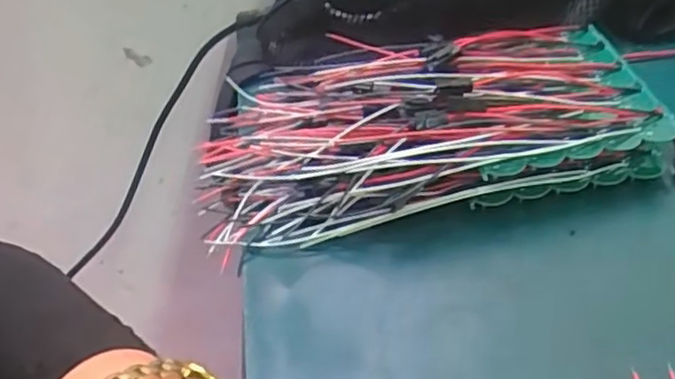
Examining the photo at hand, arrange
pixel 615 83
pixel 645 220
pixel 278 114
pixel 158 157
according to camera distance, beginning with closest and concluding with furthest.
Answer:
1. pixel 645 220
2. pixel 615 83
3. pixel 278 114
4. pixel 158 157

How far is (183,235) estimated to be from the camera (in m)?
0.69

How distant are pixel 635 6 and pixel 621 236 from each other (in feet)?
0.56

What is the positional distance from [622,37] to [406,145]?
17.5 cm

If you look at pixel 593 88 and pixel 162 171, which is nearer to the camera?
pixel 593 88

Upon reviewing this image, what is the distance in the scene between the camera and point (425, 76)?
334mm

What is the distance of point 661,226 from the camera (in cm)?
28.9

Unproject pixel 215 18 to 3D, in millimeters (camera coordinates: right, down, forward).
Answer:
(-100, -140, 556)

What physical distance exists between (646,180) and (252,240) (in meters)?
0.19

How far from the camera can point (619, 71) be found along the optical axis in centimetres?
33.3

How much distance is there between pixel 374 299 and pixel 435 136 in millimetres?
78

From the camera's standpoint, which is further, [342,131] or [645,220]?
[342,131]

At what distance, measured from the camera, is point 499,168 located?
0.30 metres

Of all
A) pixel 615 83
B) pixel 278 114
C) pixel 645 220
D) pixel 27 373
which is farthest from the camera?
pixel 278 114

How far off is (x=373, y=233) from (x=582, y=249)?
0.310 ft

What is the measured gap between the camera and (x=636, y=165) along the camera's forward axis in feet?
1.01

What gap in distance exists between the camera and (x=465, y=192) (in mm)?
304

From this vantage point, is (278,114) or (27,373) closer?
(27,373)

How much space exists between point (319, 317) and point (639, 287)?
0.441 feet

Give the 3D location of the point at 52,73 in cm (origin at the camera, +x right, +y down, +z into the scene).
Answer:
(-23.5, -9.5, 56.7)

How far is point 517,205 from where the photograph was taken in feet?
1.02

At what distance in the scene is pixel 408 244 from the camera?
310 millimetres

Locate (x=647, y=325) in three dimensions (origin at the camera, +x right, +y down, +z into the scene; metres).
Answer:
(0.120, 0.053, 0.250)
